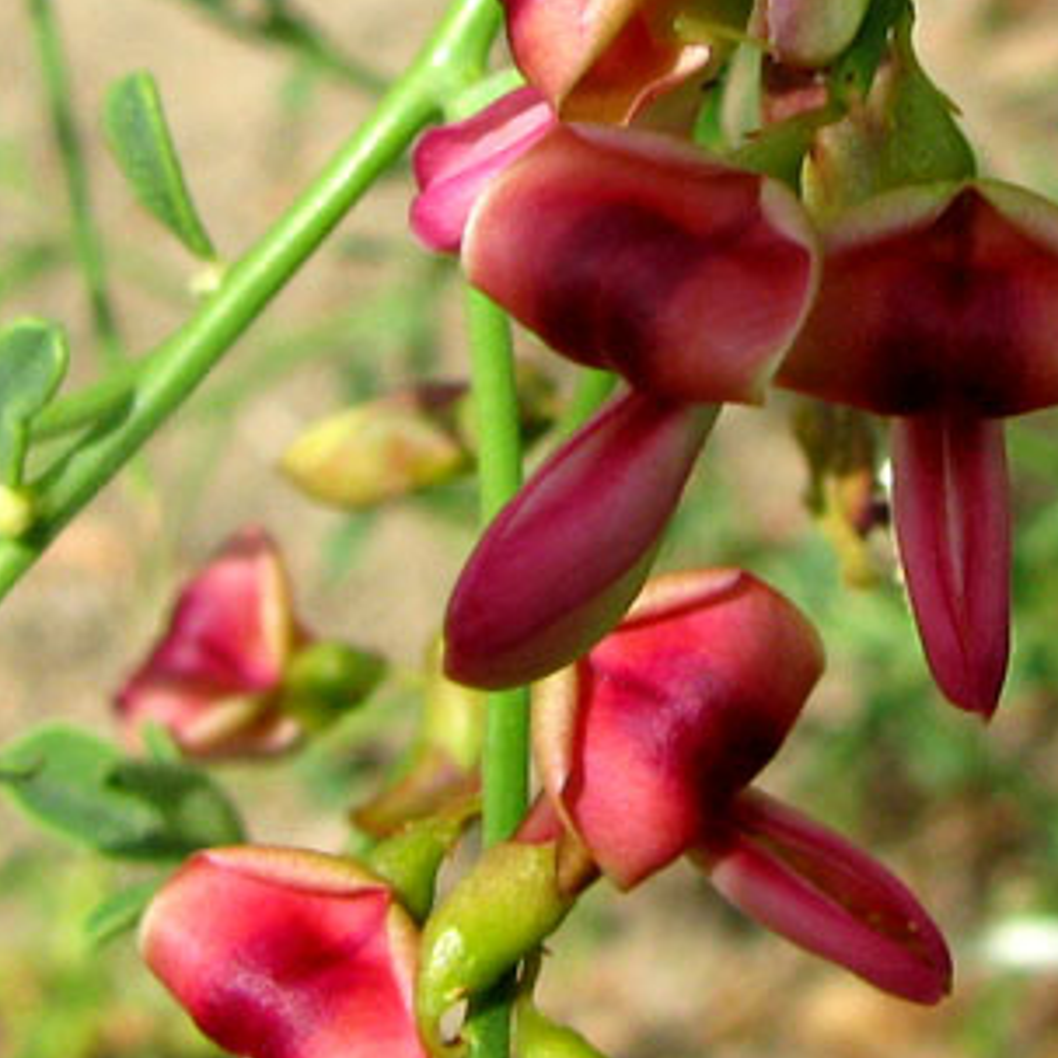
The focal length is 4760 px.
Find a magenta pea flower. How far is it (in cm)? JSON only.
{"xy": [961, 378], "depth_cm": 18.3}
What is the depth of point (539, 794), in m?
0.191
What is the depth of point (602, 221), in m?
0.174
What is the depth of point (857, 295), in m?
0.180
